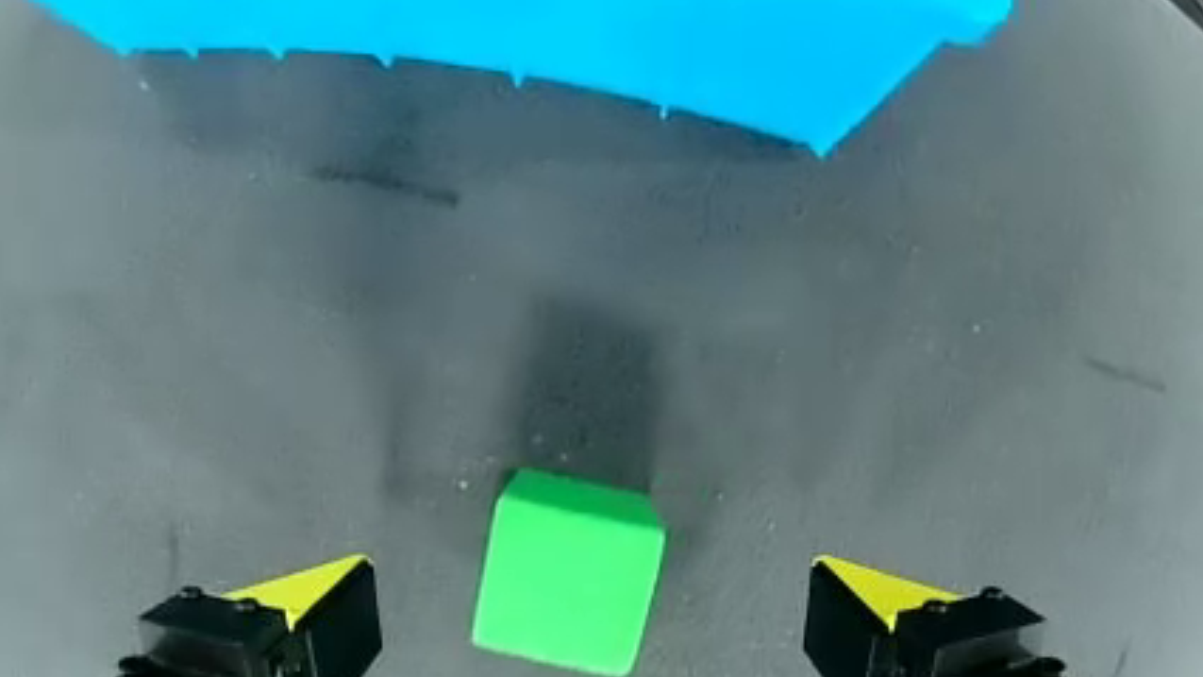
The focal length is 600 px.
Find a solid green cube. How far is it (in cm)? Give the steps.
Location: (573, 545)
Opposite edges: (488, 556), (651, 591)
Size in pixels = sqrt((651 - 488)^2 + (591 - 556)^2) = 167 px
Physical size ≈ 2.9 cm
Depth = focal length * physical size / size in pixels = 600 * 2.9 / 167 = 10.4 cm
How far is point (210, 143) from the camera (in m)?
0.126
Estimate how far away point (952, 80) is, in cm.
13.1
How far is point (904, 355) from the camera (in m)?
0.128
